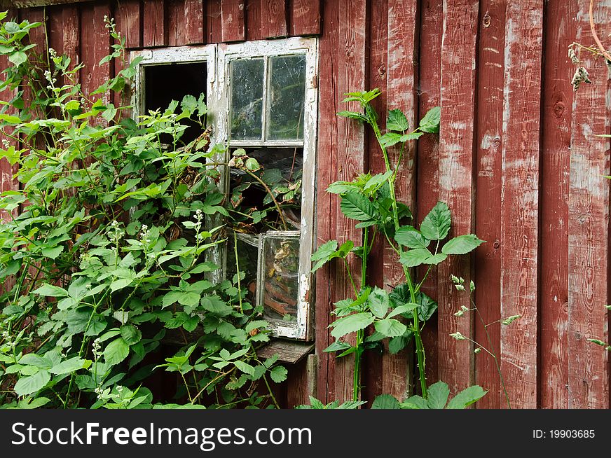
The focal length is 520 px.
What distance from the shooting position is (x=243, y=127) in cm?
286

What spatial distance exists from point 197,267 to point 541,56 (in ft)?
5.96

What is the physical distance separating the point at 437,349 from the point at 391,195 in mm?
745

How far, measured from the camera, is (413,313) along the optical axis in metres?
2.32

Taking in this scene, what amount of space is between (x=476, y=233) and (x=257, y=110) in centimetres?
133

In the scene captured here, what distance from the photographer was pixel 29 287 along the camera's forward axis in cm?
312

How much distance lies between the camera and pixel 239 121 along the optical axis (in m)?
2.87

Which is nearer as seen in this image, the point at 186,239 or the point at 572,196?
the point at 572,196

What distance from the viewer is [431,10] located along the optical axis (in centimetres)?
238

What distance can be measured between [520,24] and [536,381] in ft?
4.91

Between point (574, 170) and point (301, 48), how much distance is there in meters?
1.43

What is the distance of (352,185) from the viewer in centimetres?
236

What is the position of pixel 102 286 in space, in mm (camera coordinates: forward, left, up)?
(2348, 920, -259)

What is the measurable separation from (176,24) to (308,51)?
842mm

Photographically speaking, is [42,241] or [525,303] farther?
[42,241]

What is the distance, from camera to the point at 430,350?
7.95 ft

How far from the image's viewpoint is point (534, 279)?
7.10ft

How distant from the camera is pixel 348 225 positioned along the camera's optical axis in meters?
2.57

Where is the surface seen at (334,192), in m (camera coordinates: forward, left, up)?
(2.39, -0.13, 0.17)

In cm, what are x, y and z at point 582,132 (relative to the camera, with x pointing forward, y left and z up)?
(207, -110, 38)

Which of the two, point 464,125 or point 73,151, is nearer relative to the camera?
point 464,125
